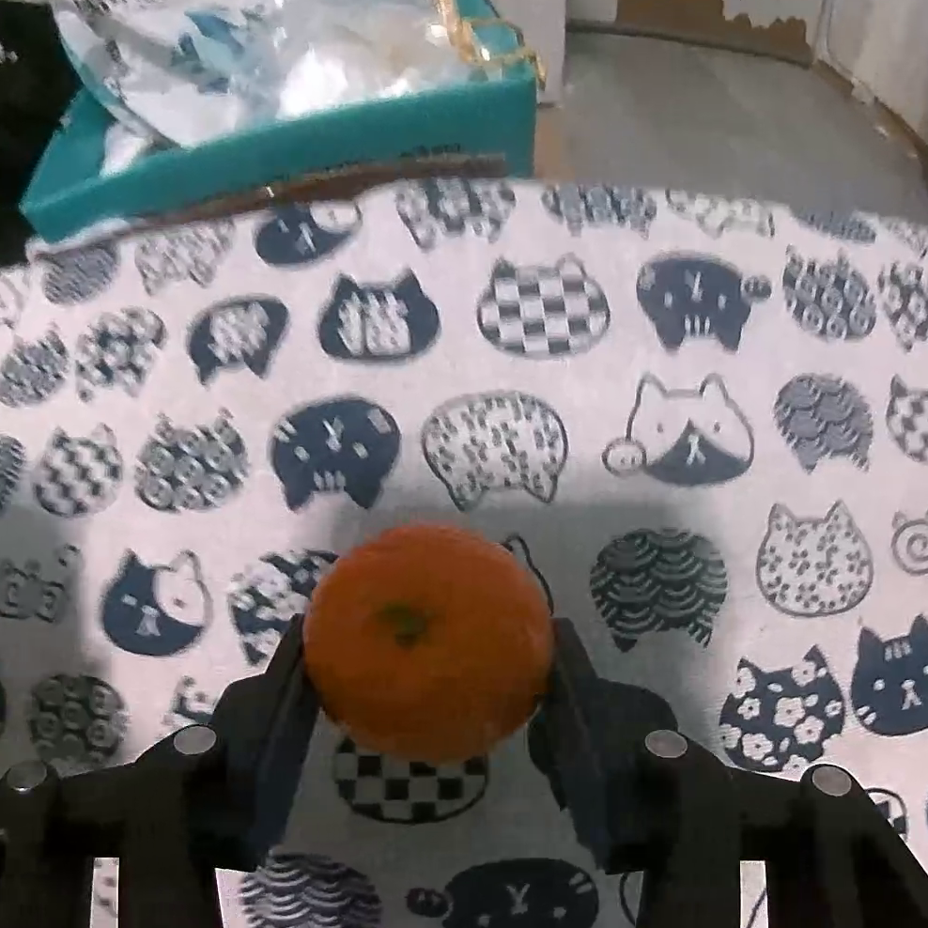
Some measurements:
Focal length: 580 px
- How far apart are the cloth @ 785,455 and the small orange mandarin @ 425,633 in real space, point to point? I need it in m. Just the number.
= 0.136
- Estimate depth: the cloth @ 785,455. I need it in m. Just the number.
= 0.157
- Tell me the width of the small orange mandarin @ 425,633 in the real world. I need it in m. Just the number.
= 0.043
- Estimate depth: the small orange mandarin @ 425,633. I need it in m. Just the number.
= 0.088
